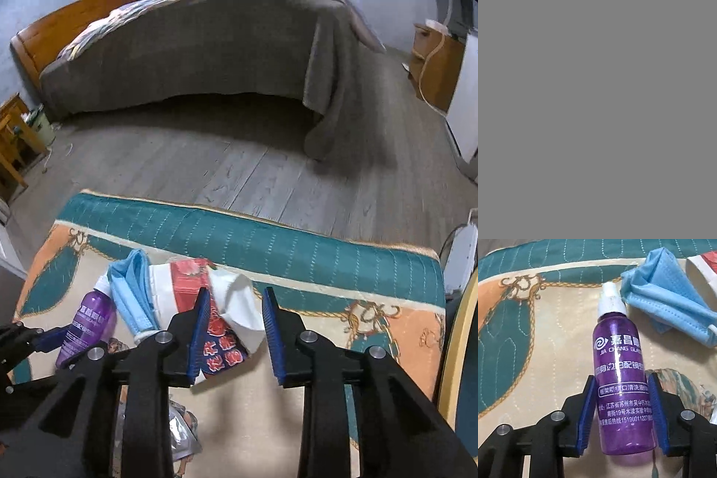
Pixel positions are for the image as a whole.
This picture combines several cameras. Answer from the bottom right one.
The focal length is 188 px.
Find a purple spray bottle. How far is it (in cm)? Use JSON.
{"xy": [623, 386], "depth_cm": 9.9}
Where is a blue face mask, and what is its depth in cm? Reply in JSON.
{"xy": [669, 307], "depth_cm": 12.8}
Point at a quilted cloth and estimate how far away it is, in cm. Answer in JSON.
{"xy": [501, 328], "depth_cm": 14.7}
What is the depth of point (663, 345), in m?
0.146
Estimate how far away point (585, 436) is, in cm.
7.0
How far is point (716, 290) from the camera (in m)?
0.126
